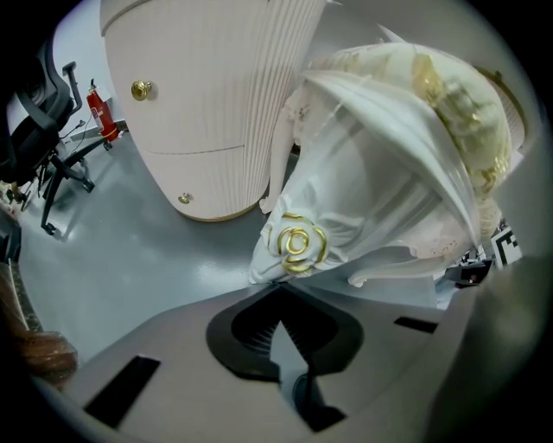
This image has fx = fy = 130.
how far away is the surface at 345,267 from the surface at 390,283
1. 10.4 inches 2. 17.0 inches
1
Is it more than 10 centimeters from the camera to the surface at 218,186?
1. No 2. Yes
2
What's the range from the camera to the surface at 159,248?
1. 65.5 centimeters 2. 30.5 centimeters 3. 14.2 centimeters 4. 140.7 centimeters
2
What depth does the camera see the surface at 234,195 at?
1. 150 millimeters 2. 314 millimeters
2
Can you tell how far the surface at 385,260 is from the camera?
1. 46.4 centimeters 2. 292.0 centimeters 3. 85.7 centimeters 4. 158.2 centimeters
1
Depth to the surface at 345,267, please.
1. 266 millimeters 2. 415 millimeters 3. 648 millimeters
2
